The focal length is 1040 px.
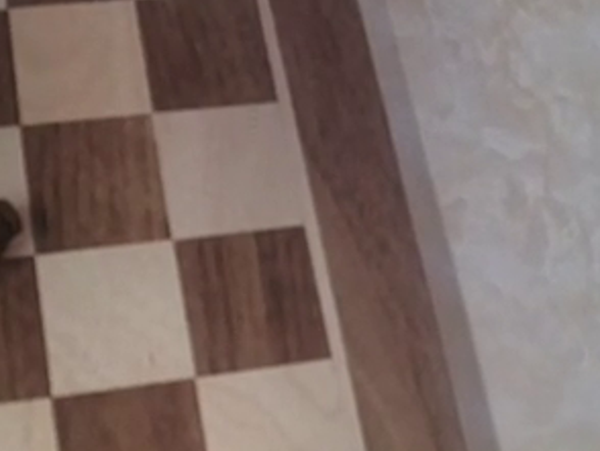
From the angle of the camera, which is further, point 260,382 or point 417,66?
point 417,66

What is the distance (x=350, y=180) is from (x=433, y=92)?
0.06 meters

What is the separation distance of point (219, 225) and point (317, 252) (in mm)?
22

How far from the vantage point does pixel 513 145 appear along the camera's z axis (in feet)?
0.91

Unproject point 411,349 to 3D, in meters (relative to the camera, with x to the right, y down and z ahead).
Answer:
(0.024, 0.027, 0.226)

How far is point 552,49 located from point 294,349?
0.420 feet

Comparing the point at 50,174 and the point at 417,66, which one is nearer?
the point at 50,174

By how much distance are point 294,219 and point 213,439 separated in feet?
0.17

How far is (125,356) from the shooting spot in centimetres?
21.2

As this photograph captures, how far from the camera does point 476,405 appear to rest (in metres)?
0.25

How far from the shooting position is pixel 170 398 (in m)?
0.21

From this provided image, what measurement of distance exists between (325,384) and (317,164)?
0.05 meters

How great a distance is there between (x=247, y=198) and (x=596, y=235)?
101 mm

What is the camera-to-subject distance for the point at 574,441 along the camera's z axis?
25.2cm

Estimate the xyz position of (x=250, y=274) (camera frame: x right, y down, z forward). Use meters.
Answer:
(-0.011, 0.011, 0.224)

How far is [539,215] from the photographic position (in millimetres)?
273

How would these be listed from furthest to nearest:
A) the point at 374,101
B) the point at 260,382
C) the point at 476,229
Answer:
the point at 476,229 > the point at 374,101 > the point at 260,382

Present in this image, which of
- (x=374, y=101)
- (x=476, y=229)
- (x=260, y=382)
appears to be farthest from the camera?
(x=476, y=229)

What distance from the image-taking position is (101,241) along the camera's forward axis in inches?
8.63

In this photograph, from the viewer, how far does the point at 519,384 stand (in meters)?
0.26

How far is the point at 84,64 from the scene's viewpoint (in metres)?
0.23

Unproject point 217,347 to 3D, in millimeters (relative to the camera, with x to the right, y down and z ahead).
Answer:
(-17, 26, 217)

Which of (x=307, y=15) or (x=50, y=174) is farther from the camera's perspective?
(x=307, y=15)
